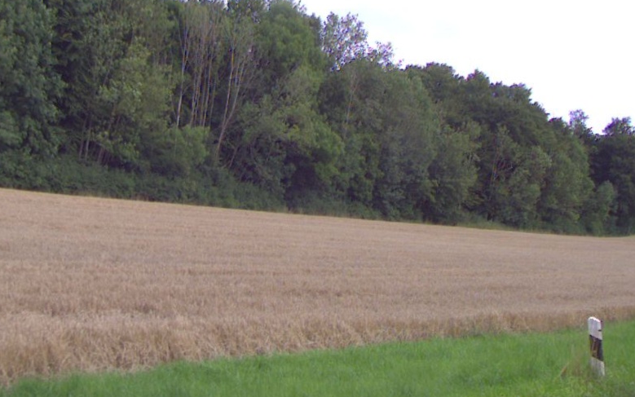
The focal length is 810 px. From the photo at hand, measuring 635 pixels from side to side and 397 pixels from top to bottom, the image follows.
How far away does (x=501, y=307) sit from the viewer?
21066mm

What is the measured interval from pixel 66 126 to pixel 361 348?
62.8 m

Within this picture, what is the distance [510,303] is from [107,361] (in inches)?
568

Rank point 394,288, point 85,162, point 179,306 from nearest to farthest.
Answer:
point 179,306 → point 394,288 → point 85,162

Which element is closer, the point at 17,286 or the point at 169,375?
the point at 169,375

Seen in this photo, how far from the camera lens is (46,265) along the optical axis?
17236mm

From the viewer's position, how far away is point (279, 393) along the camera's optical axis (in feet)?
30.3

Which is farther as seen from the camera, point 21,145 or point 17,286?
point 21,145

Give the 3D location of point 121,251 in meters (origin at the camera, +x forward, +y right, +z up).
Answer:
(22.74, -5.63, -1.43)

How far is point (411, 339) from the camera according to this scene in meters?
16.0

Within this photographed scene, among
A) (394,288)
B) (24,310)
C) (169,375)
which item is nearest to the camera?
(169,375)

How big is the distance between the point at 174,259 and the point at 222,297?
694cm

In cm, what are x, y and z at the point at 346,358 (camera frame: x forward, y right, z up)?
(1340, 44, -251)

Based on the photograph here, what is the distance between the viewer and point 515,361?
1255cm

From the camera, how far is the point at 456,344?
16343mm

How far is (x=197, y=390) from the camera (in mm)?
9224

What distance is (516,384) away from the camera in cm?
1019

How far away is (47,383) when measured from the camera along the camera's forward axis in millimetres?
8859

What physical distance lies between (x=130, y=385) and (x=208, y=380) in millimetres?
1601

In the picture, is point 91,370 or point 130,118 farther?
point 130,118

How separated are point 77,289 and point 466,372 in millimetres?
7259

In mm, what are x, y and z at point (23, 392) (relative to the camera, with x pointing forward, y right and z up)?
(8478, -3246, -2065)

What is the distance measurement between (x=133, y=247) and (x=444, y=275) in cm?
1115
